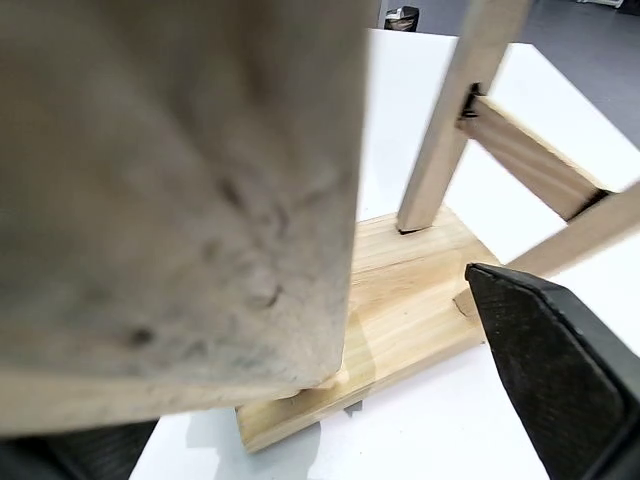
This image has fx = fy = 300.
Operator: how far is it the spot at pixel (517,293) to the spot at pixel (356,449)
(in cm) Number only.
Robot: 16.1
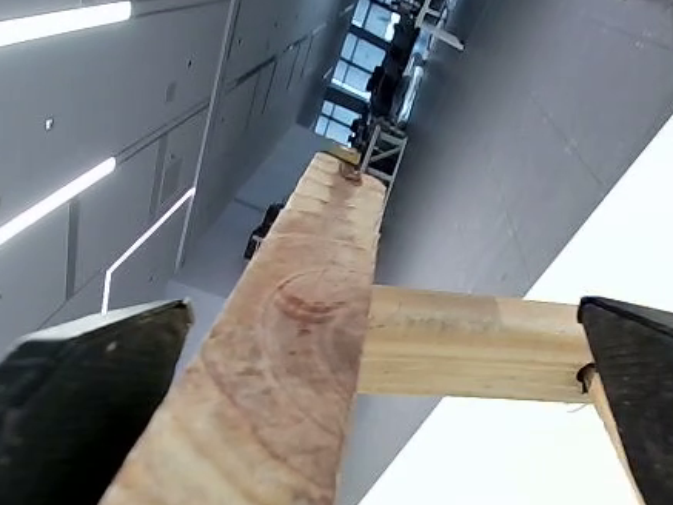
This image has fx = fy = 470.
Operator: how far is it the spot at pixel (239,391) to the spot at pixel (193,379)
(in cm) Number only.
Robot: 0.7
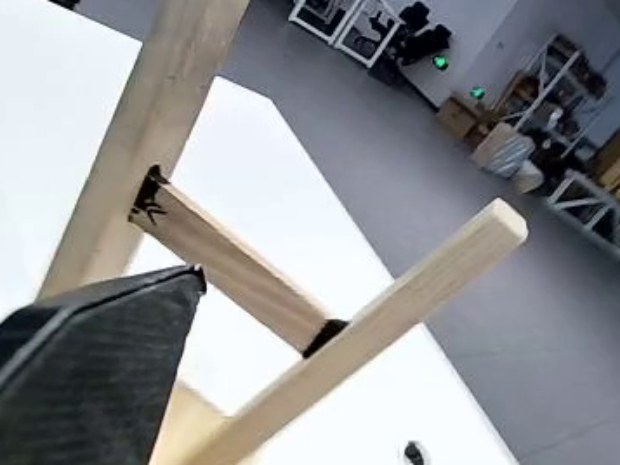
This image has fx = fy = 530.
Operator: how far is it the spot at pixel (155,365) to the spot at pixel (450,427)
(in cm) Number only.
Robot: 46.8
